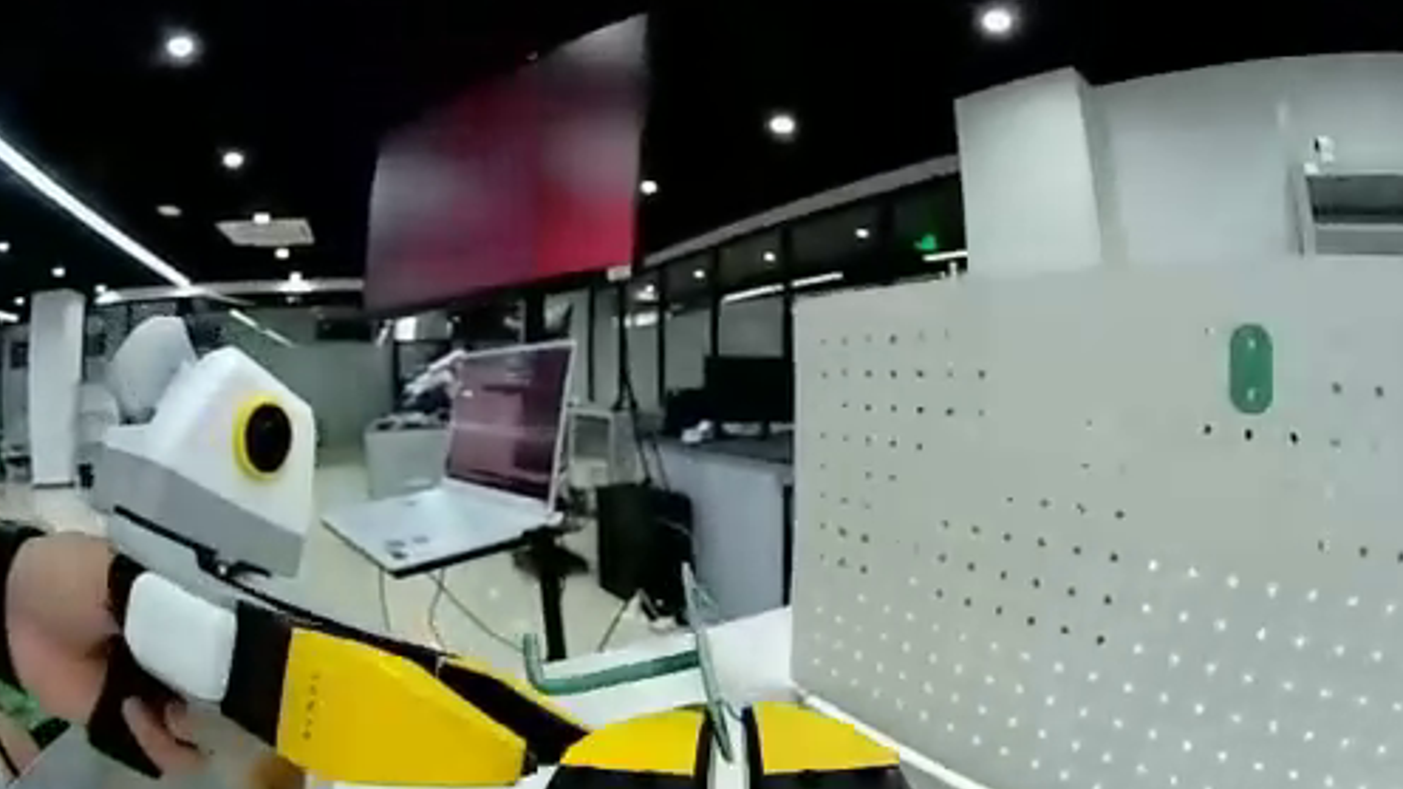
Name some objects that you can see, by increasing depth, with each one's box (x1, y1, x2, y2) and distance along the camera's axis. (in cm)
large display screen: [365, 17, 645, 314], 69.4 cm
silver laptop: [322, 339, 574, 577], 86.3 cm
black computer monitor: [704, 356, 795, 424], 307.4 cm

